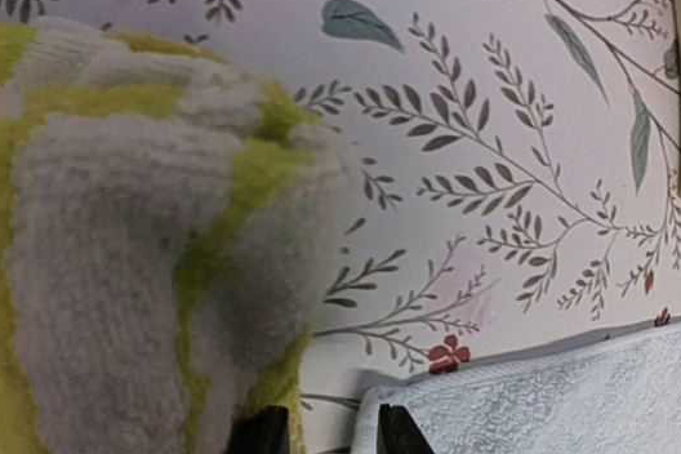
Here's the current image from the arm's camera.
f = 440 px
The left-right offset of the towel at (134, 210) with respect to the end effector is 24 millimetres left.
